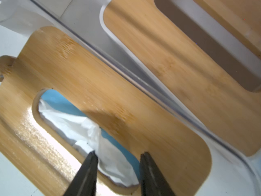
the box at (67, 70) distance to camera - 0.109 meters
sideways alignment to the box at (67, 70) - left by 0.039 meters
